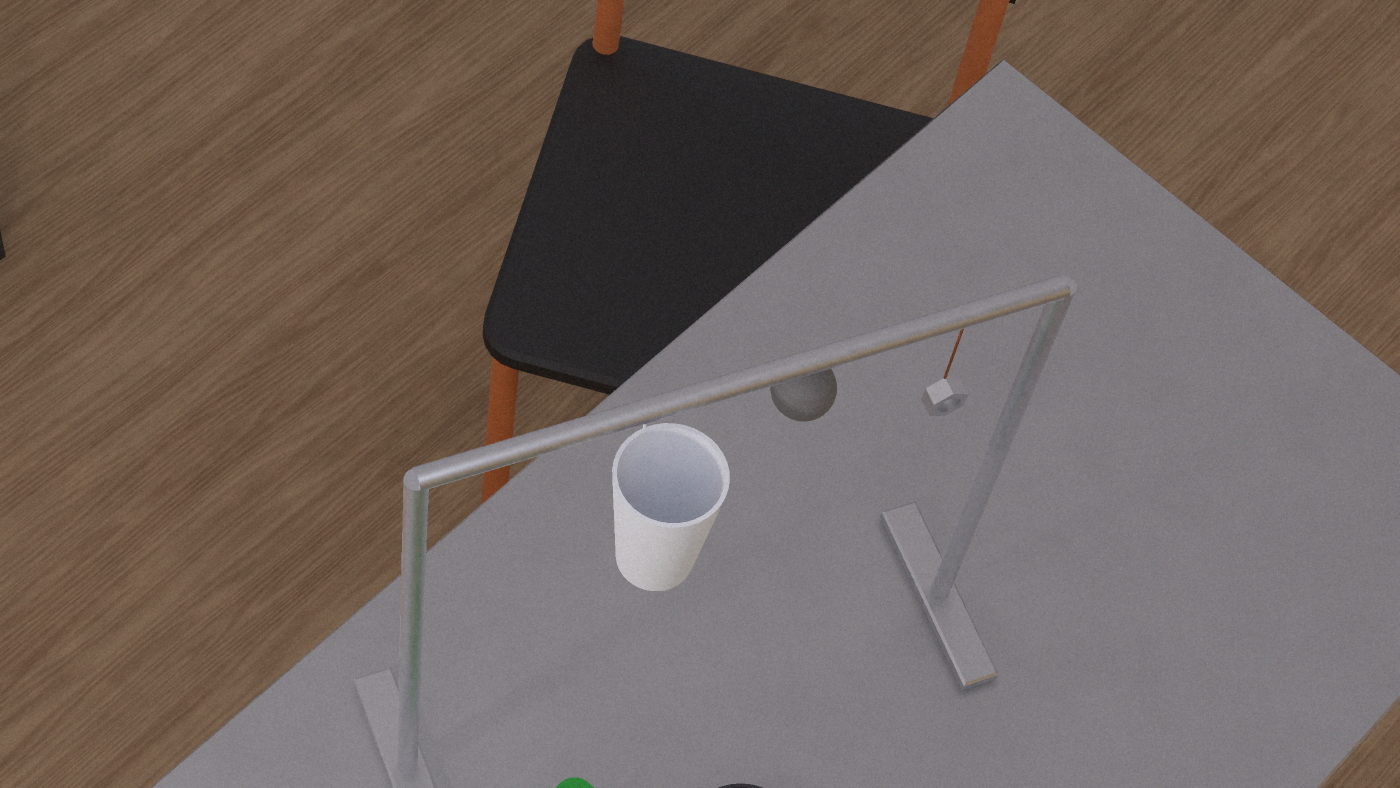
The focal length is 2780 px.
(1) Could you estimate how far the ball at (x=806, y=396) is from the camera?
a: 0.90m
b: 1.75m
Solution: b
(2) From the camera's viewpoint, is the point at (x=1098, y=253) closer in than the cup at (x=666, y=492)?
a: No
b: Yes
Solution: a
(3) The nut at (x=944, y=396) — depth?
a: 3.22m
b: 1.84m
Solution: b
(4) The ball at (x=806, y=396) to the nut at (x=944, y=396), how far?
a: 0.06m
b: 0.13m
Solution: b
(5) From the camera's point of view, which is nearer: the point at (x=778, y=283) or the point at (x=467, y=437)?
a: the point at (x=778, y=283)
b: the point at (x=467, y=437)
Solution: a
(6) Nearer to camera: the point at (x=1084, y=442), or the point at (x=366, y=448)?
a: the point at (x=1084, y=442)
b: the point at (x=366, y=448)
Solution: a
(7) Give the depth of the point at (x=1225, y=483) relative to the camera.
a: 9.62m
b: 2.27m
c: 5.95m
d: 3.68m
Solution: b
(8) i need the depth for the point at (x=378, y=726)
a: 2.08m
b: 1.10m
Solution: a
